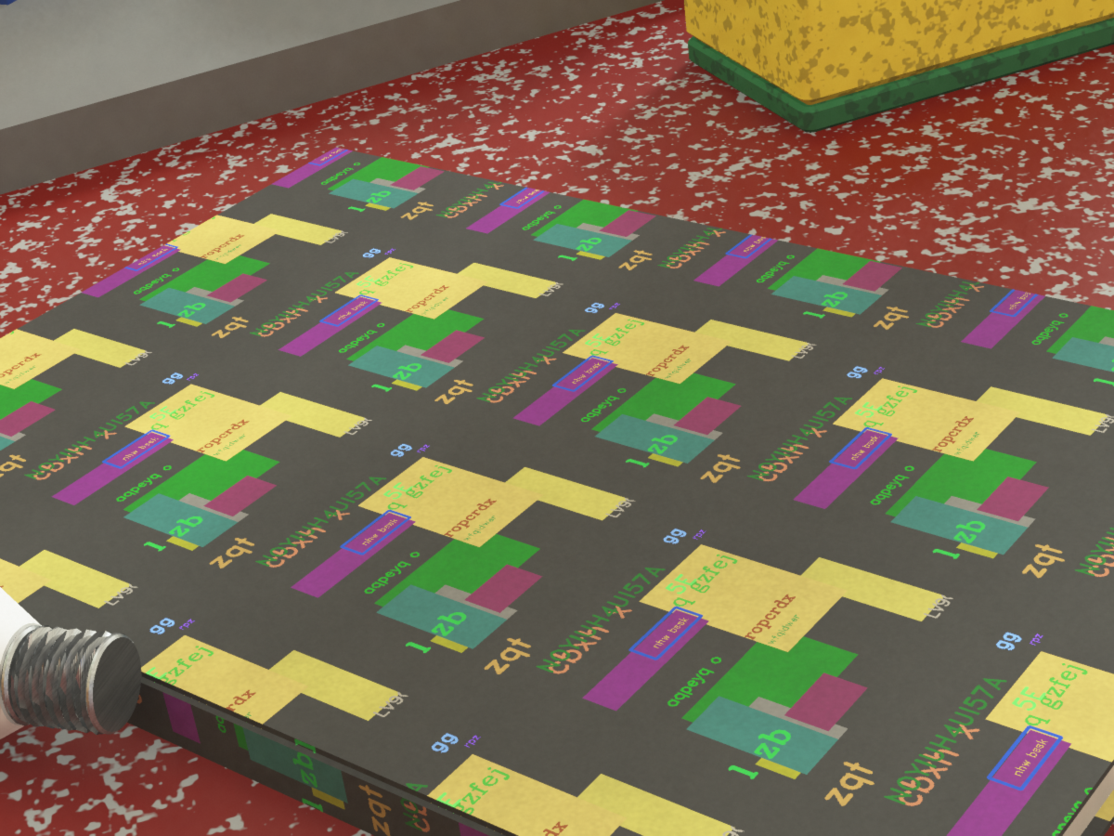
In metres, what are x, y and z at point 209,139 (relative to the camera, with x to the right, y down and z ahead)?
(-0.081, -0.065, 0.484)

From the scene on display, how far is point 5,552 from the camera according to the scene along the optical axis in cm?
31.8

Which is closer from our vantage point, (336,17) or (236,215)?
(236,215)

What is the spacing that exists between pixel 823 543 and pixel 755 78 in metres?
0.192

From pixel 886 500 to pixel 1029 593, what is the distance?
30 mm

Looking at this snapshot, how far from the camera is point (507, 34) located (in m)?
0.513

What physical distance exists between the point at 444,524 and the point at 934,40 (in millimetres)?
196

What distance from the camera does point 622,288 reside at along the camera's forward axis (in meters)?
0.371

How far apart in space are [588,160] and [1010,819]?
235 mm

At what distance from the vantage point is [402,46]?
19.73 inches

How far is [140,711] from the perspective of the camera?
29.1cm

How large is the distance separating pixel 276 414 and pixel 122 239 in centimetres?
11.2

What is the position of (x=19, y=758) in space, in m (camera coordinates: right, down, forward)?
(-0.076, 0.048, 0.291)

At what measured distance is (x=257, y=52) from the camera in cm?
48.8

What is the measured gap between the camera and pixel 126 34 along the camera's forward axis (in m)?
0.509

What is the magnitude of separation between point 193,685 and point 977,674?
0.346 feet

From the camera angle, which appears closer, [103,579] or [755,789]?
[755,789]

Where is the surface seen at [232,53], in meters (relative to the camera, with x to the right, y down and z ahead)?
(-0.077, -0.086, 0.489)

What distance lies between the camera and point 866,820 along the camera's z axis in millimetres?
245

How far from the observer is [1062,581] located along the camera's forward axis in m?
0.281

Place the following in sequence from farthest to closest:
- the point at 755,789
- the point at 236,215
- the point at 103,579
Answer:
the point at 236,215
the point at 103,579
the point at 755,789

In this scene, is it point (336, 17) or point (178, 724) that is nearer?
point (178, 724)

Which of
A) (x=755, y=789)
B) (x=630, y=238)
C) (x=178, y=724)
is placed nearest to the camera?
(x=755, y=789)
